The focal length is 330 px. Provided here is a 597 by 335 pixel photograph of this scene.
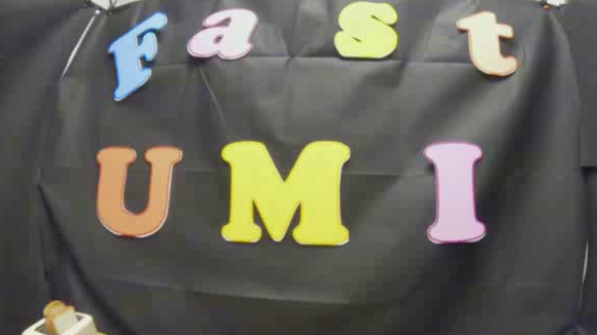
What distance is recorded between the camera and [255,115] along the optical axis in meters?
0.912

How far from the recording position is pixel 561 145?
74.5 centimetres

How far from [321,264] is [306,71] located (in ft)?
2.000

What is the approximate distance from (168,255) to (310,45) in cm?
79.6

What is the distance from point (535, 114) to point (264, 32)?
2.932 feet

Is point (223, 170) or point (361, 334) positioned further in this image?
point (223, 170)

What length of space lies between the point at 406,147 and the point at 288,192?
1.105 feet

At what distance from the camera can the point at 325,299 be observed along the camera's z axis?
2.557 ft

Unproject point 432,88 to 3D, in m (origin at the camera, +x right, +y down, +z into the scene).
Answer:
(0.368, -0.267, 0.869)

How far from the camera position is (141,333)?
0.804 metres

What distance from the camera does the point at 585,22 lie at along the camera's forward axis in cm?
69.9

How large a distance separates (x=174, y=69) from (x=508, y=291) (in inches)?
50.19

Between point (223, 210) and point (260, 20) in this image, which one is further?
point (260, 20)

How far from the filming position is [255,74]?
94.2 cm

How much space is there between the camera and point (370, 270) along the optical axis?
0.781 meters

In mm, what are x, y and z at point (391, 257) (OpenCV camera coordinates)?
(228, 260, 782)

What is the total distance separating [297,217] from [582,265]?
843mm

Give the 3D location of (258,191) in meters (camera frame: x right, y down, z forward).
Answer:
(-0.105, 0.070, 0.864)

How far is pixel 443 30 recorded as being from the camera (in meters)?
0.910

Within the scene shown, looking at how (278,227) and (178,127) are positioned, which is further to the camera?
(178,127)

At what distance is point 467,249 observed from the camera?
2.509 ft
